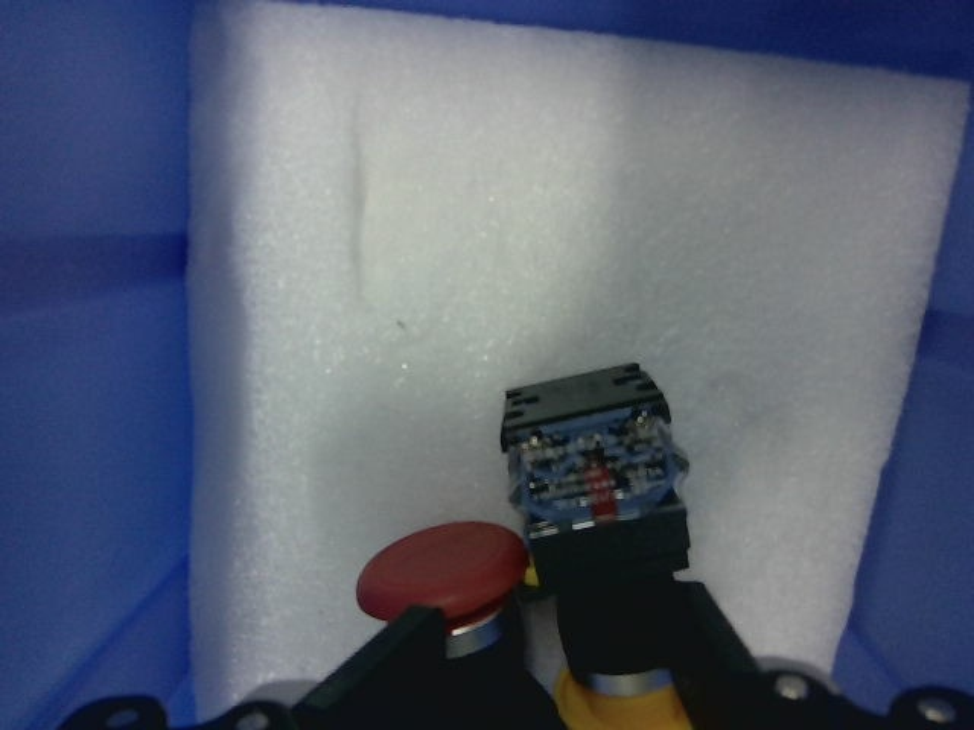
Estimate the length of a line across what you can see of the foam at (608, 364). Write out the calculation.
Real size ≈ 19.1 cm
Edges: (192, 358), (909, 369)
Size in the image = √((909 − 192)² + (369 − 358)²) = 717 px
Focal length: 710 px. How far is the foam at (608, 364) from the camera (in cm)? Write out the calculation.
Depth = focal length × real size / size in the image = 710 × 19.1 / 717 = 18.9 cm
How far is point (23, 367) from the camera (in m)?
0.131
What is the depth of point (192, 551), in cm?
19.8
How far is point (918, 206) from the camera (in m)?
0.180
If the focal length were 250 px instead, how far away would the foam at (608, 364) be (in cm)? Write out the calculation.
Depth = focal length × real size / size in the image = 250 × 19.1 / 717 = 6.7 cm
